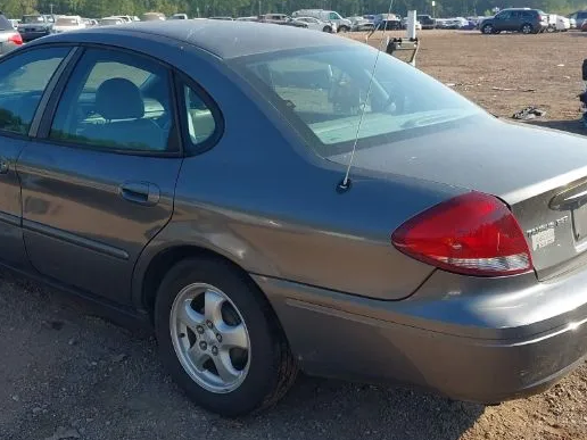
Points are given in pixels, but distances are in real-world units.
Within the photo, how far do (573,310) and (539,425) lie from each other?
0.81 m

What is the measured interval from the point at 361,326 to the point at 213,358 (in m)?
0.82

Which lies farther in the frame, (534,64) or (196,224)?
(534,64)

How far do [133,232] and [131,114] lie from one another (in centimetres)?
57

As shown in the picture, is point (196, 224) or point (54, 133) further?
point (54, 133)

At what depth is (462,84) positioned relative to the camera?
1698 cm

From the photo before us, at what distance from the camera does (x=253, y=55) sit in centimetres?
352

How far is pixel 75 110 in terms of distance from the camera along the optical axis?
3.80 meters

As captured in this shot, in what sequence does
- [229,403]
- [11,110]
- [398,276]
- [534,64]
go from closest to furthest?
1. [398,276]
2. [229,403]
3. [11,110]
4. [534,64]

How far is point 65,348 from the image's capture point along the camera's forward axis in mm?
3970

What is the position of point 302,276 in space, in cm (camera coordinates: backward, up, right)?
(-290, -21, 3)

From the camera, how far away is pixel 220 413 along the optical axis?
332 centimetres

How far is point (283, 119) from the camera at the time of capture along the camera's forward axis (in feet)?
10.2

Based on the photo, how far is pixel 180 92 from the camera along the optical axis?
3408 millimetres

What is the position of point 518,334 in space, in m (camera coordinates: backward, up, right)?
(-2.64, -0.38, 0.74)

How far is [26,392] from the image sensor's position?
11.6 ft

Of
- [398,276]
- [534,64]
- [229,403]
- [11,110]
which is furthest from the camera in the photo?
[534,64]

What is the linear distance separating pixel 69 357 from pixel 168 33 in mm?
1694

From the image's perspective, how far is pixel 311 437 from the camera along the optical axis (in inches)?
129

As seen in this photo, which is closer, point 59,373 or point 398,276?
point 398,276

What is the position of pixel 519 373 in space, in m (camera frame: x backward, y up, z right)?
(-2.69, -0.52, 0.76)

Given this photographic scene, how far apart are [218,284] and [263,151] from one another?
57cm

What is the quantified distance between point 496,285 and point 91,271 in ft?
6.34
